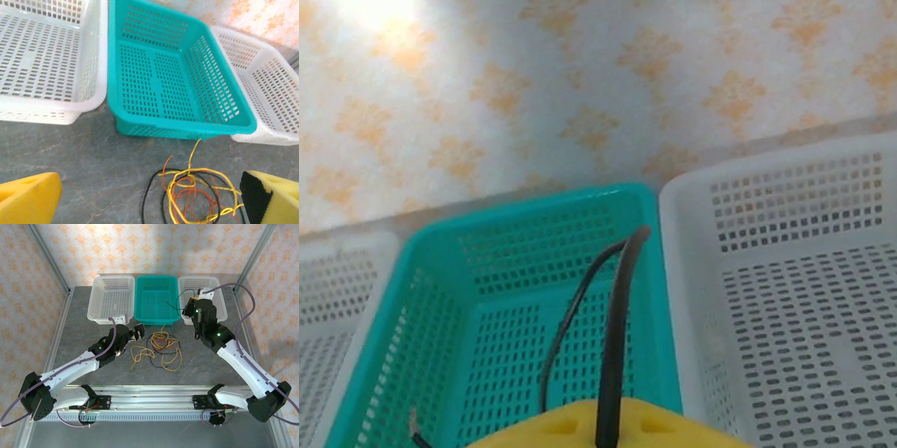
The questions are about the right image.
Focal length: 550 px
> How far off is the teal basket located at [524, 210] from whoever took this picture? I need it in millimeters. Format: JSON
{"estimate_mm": 567}
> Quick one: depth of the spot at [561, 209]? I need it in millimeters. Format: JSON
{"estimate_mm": 563}
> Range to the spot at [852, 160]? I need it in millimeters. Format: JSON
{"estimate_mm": 516}
